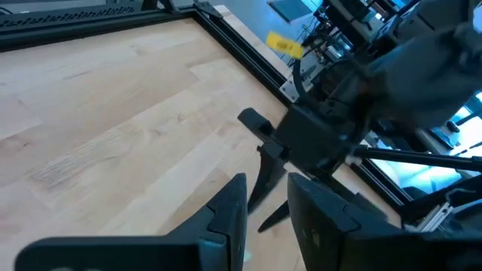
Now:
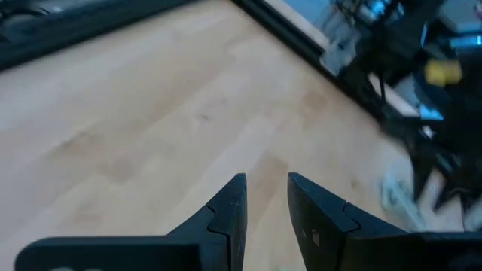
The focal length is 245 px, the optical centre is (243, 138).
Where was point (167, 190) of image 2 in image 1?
[104, 202]
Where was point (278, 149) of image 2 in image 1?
[230, 168]
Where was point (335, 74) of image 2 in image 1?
[293, 100]
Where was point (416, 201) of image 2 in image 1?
hidden
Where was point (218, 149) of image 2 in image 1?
[167, 164]
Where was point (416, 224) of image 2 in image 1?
hidden
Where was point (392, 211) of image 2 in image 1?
hidden
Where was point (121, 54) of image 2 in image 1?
[76, 62]
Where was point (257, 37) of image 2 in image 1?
[222, 60]
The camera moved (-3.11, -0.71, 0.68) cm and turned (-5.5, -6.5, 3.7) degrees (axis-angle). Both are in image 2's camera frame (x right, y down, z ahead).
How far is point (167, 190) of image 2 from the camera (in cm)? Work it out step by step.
Same point in image 1: (104, 202)
Lens distortion: small
Corrected for the turn = (104, 202) rotated by (5.5, 6.5, -3.7) degrees = (144, 182)
Disparity in x = 144 − 167 = -23 px
Pixels from centre = 144 − 243 = -99 px
Depth = (focal length × move right − pixels from centre × move ahead) / disparity = (245 × (-3.11) − (-99) × 0.68) / (-23) = (-761.95 − (-67.32)) / (-23) = -694.63 / (-23) = 30.2 cm
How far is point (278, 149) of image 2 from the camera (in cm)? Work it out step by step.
Same point in image 1: (230, 168)
Lens distortion: small
Corrected for the turn = (230, 168) rotated by (5.5, 6.5, -3.7) degrees = (259, 144)
Disparity in x = 259 − 278 = -19 px
Pixels from centre = 259 − 243 = 16 px
Depth = (focal length × move right − pixels from centre × move ahead) / disparity = (245 × (-3.11) − 16 × 0.68) / (-19) = (-761.95 − 10.88) / (-19) = -772.83 / (-19) = 40.7 cm
